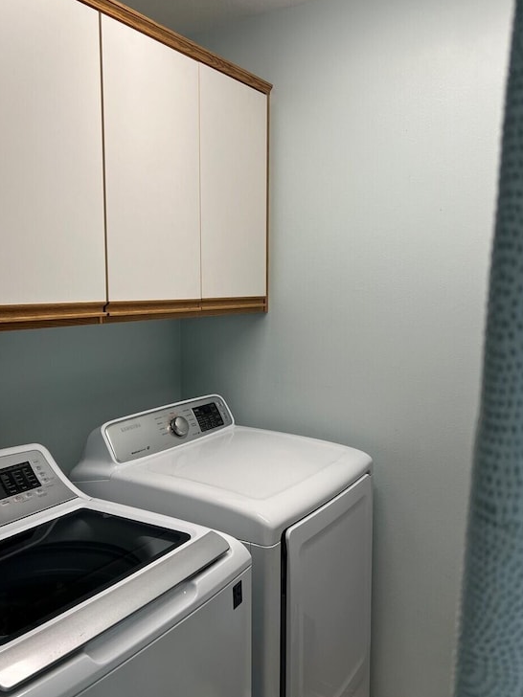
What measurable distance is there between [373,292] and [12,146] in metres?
1.27

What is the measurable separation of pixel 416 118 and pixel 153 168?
904 mm

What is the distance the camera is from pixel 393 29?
1.92 meters

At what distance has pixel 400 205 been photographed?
1.98m

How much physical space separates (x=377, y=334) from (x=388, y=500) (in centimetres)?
61

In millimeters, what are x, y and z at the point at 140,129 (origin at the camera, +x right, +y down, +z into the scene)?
(-342, -618, 1606)

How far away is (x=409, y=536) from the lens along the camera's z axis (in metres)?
2.08

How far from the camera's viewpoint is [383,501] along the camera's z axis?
211cm

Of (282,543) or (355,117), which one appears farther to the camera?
(355,117)

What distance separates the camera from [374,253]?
2.05 meters

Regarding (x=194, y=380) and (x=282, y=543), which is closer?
(x=282, y=543)

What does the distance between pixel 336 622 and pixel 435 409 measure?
2.51 feet

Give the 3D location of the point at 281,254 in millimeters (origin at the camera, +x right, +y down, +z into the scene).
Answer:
(77, -369, 2239)

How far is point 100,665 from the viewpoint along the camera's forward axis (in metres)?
1.01

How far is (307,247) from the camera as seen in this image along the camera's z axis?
7.14 feet

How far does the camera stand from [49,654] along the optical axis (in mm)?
969

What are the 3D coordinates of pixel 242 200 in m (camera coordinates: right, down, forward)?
(-0.07, -0.54, 2.08)

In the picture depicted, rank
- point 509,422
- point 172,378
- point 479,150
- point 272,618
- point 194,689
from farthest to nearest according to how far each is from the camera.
point 172,378
point 479,150
point 272,618
point 194,689
point 509,422

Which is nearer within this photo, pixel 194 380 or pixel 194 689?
pixel 194 689

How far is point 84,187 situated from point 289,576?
1.15 metres

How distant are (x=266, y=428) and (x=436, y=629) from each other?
3.08ft

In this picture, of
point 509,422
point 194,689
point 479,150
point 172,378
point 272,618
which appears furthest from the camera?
point 172,378

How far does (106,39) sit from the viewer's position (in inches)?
58.2
